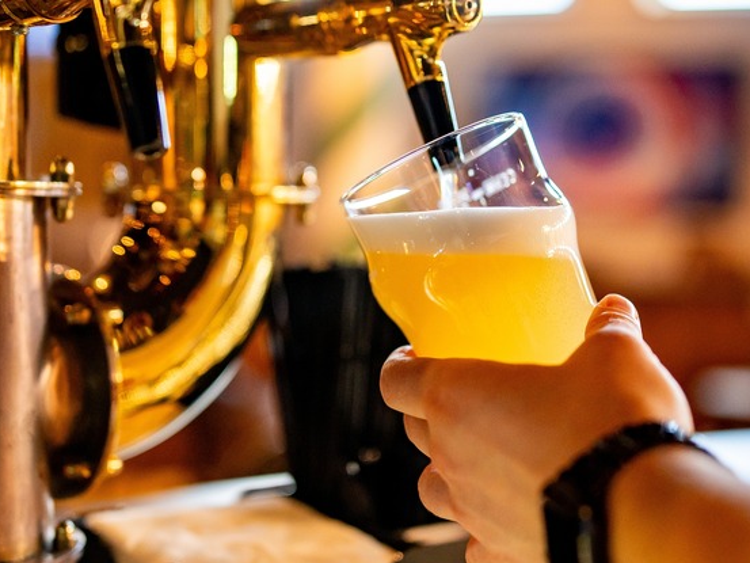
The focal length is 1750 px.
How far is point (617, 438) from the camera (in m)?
0.65
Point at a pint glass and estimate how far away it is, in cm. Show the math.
Position in the image: (475, 247)
Edge pixels: (404, 155), (559, 361)
Size in pixels = sqrt((559 - 404)^2 + (361 - 155)^2) = 258 px
Actual size ≈ 11.0 cm
Depth = focal length * actual size / size in pixels = 1750 * 11.0 / 258 = 74.6 cm
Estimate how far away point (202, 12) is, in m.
0.88
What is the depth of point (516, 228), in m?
0.74
